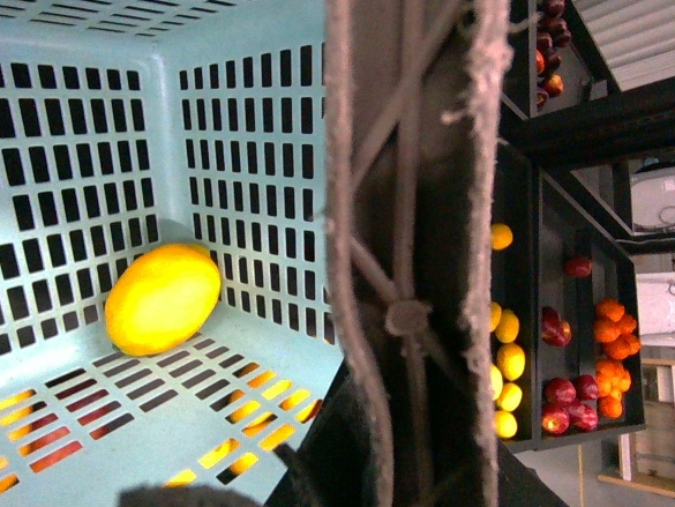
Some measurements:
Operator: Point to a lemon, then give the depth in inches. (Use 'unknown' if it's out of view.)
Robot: (x=162, y=298), 12 in
